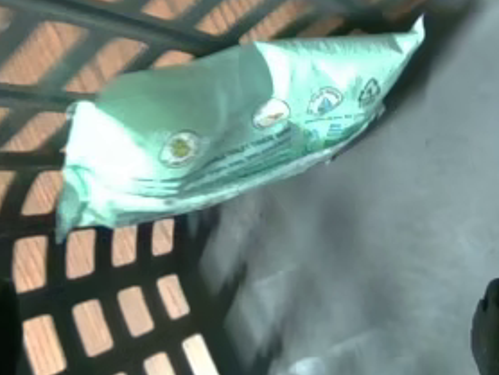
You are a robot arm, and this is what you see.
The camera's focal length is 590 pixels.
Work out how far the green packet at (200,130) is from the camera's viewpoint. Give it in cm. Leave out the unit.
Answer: 17
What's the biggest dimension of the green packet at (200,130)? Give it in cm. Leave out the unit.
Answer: 11
